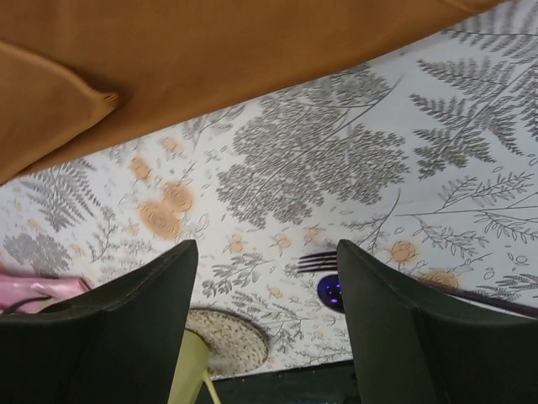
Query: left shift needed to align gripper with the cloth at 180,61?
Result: yes
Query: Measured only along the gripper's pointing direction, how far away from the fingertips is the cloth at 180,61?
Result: 4.8 inches
